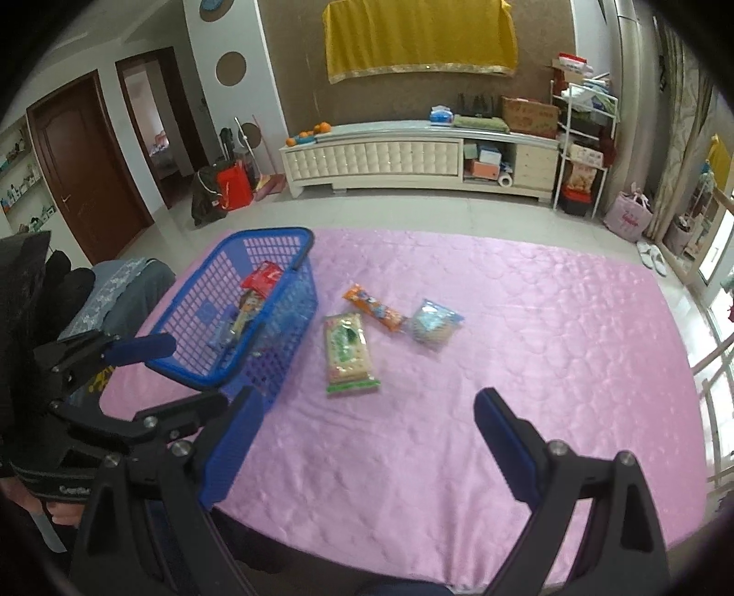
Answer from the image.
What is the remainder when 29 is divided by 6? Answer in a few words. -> the remainder is 5
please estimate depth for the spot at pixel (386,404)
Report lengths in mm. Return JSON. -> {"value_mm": 334}
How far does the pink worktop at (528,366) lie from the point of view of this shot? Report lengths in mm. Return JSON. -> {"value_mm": 334}
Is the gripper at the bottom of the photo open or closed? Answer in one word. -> Open
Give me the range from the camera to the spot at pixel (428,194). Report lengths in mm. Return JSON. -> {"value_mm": 1578}
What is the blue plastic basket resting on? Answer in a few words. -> a pink quilted surface
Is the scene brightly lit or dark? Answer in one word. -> Bright
